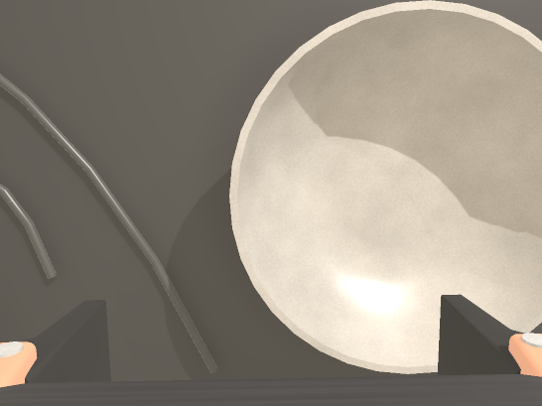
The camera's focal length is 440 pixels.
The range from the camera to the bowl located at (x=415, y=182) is 20.2 centimeters.
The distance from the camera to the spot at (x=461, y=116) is 19.4 centimeters.
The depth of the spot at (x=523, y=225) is 19.0 centimeters.
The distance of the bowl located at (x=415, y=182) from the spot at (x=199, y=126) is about 10.4 centimeters.
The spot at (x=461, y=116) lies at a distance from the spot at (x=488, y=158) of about 2.3 centimeters.
